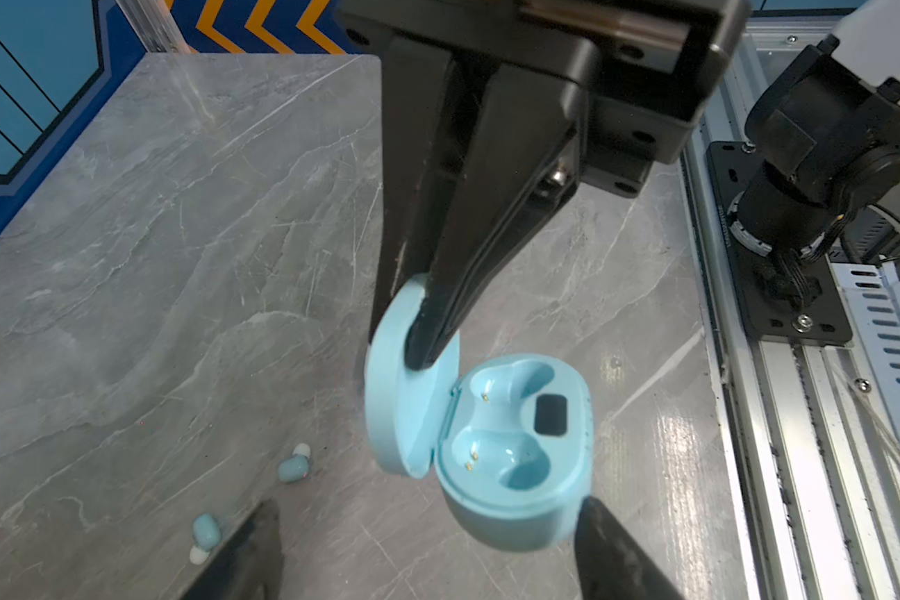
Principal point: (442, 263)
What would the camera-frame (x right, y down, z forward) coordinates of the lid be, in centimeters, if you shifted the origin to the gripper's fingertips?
(-0.4, -1.8, 2.6)
